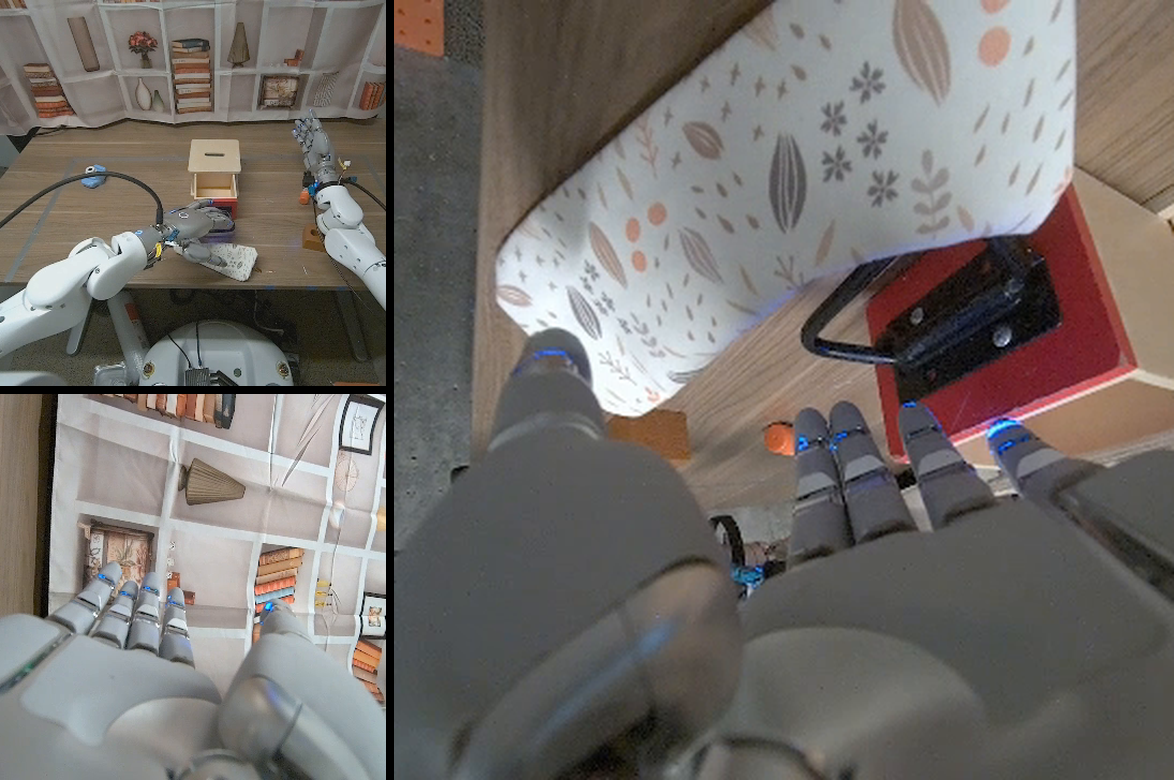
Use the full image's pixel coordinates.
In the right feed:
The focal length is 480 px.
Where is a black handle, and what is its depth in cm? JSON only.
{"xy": [960, 325], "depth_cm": 20.9}
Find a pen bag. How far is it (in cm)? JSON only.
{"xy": [809, 176], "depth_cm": 11.6}
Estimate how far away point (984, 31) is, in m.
0.097
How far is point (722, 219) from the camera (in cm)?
12.6
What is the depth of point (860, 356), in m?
0.238
